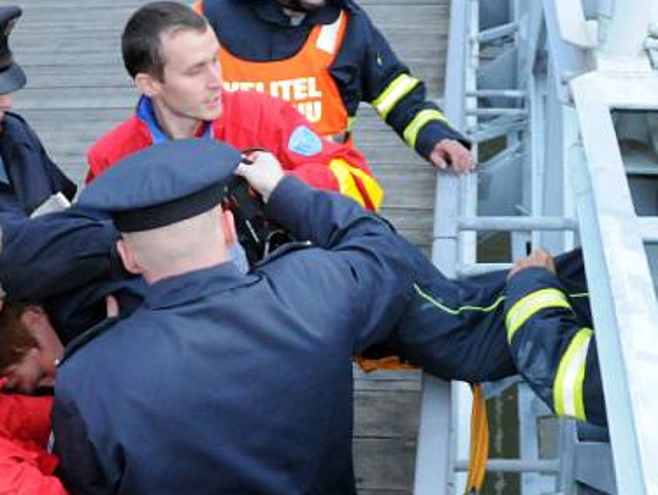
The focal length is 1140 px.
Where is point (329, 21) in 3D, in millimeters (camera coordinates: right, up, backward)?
(-3, 664, -3451)

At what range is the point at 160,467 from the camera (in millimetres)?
1807

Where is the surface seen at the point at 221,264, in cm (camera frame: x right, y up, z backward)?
(-18, -3, -188)

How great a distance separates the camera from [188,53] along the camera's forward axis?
263 centimetres

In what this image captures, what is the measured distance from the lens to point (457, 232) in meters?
2.94

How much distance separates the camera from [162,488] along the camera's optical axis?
1.83 meters

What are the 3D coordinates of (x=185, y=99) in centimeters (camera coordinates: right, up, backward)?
(-34, 34, -268)

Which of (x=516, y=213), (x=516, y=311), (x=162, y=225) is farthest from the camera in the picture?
(x=516, y=213)

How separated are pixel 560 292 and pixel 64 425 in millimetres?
990

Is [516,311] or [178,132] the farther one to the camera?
[178,132]

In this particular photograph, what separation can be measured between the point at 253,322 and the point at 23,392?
670mm

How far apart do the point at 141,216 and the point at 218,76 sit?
0.95 metres

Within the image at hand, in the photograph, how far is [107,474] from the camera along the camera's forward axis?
5.92 ft

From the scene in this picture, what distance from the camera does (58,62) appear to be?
23.3ft

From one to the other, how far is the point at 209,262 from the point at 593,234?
63cm

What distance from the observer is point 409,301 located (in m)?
2.32

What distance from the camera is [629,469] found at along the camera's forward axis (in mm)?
1399

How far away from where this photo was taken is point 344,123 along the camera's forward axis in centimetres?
363

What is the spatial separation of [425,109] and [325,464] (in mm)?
1763

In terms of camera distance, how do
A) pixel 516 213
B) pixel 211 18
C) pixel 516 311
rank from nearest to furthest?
pixel 516 311 < pixel 211 18 < pixel 516 213

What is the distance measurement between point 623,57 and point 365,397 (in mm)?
1833

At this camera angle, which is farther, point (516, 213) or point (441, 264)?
point (516, 213)

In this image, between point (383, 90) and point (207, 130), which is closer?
point (207, 130)
